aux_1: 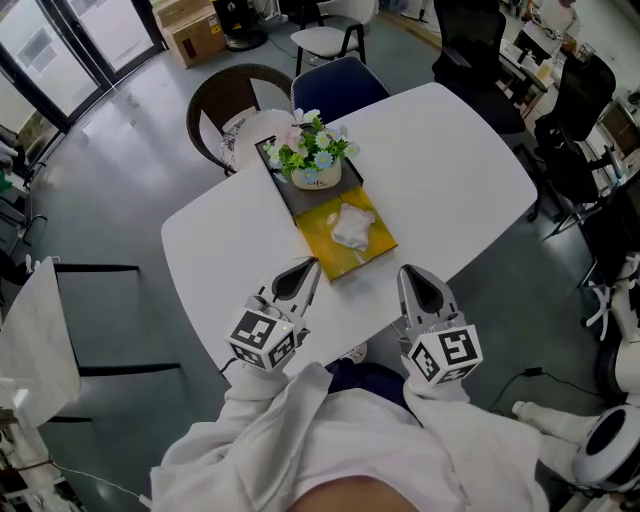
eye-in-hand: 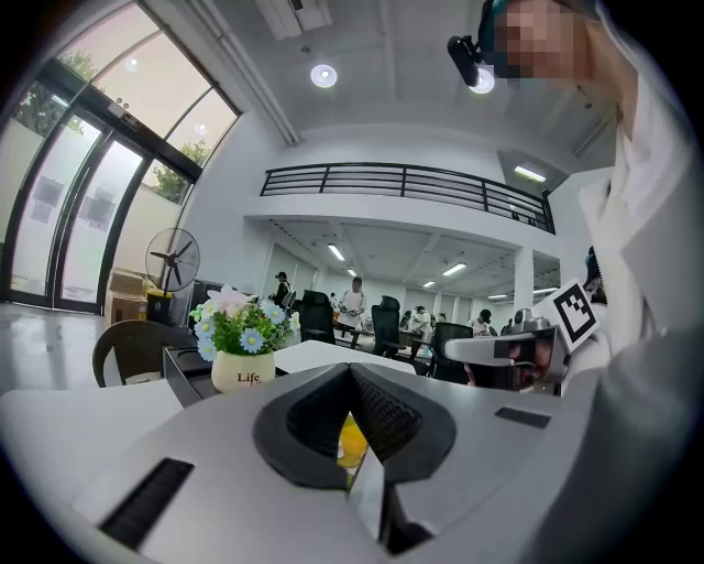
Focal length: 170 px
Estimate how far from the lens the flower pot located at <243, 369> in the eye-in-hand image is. 0.8 ft.
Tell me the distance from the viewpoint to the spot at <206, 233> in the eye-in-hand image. 7.7 ft.
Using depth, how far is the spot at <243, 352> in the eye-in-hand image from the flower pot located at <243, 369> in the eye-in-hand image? 0.1 ft.
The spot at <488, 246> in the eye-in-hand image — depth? 8.8 ft.
